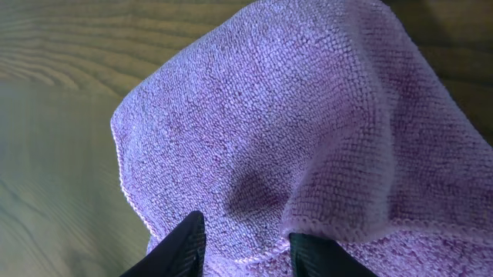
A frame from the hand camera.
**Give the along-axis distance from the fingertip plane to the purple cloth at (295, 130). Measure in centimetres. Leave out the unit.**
2.7

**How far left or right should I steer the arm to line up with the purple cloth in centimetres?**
2.2 to the right

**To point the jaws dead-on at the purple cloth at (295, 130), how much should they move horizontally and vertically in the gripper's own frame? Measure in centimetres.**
2.2 to the right, 2.9 up

